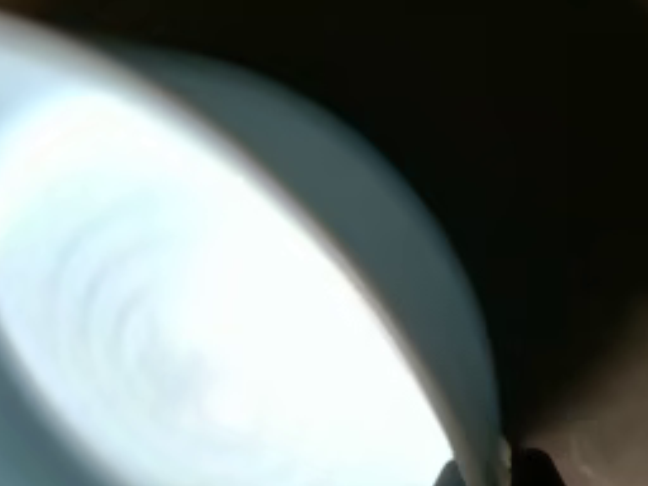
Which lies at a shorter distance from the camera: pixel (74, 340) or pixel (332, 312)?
pixel (332, 312)
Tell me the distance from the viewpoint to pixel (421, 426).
12.7 centimeters
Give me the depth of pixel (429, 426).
12.6 centimeters
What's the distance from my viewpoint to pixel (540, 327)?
11.9 centimeters
